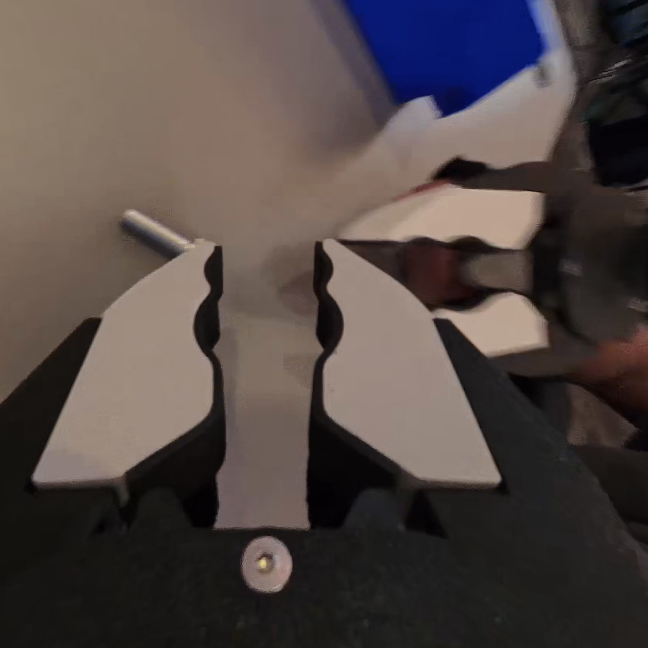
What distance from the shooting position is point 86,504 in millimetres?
58

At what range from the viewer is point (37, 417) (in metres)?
0.067

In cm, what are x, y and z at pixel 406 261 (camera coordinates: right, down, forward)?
(5.0, -4.3, 26.9)

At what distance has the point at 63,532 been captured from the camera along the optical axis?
0.181 feet

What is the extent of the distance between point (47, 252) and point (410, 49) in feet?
0.800

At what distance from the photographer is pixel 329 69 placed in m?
0.248

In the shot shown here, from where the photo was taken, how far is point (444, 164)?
0.326 m

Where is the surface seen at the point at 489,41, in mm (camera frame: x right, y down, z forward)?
(91, -159, 226)

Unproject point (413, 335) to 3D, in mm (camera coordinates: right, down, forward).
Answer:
(18, 1, 92)

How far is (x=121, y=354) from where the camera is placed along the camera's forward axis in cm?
8.0

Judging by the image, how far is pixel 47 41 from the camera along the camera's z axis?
0.142m

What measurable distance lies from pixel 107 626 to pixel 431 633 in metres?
0.034

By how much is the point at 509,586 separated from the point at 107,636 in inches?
1.75

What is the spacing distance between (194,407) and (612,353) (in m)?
0.439

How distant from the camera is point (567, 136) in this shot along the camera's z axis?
2467 millimetres

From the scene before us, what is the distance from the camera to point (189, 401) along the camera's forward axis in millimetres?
73
